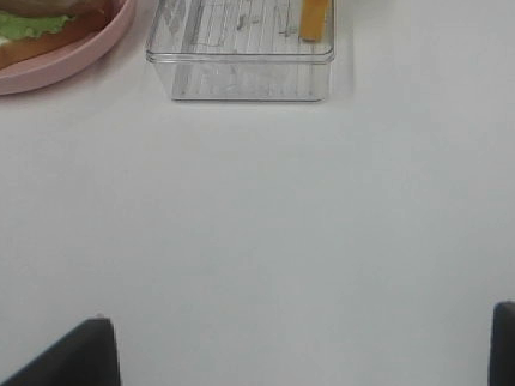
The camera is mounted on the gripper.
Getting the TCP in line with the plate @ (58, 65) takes 167 mm left and 5 mm up.
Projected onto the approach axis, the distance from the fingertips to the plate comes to 350 mm.
